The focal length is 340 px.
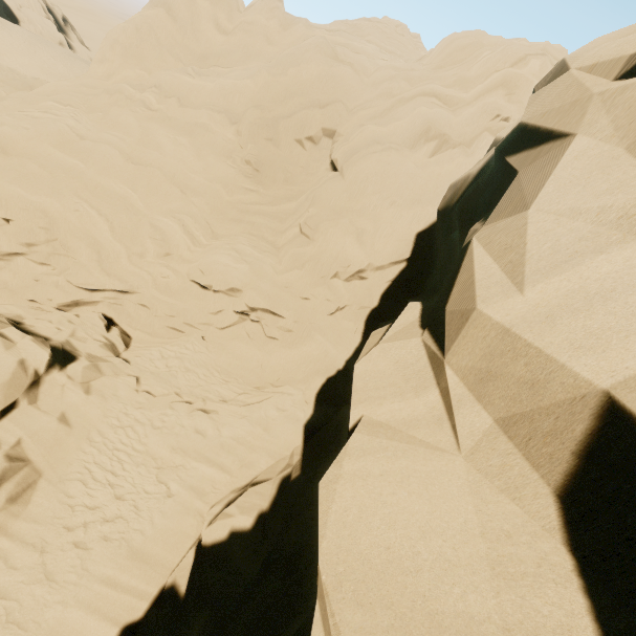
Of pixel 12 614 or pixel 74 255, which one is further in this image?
pixel 74 255

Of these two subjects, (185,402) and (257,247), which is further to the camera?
(257,247)

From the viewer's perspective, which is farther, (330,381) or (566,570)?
(330,381)

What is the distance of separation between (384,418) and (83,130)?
58.8ft

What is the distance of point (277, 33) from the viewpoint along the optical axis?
1721 cm

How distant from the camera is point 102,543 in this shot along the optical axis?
8310 mm

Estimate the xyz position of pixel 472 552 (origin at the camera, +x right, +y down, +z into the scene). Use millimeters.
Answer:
(961, 1469, 2070)

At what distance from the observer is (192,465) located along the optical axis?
10504mm

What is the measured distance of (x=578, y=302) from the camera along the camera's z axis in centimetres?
228

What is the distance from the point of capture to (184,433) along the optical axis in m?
10.8

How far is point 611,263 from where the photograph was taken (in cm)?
229

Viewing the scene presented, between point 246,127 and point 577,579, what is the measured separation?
695 inches

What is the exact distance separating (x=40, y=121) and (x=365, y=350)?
17.4m

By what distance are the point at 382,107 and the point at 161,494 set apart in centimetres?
1622

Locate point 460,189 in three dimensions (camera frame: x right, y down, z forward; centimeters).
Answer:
(373, -337, 884)

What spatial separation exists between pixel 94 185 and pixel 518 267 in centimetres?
1612

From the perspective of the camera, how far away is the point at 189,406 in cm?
1174

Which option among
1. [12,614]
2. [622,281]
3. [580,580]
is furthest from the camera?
[12,614]

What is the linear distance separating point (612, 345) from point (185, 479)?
11.1 metres

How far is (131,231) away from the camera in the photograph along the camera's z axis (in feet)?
45.6

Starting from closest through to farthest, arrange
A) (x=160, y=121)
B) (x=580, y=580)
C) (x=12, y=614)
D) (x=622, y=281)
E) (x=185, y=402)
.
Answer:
(x=580, y=580)
(x=622, y=281)
(x=12, y=614)
(x=185, y=402)
(x=160, y=121)

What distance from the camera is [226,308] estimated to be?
14223mm

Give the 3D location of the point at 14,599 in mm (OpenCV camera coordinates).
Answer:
(-6421, 5963, 6998)
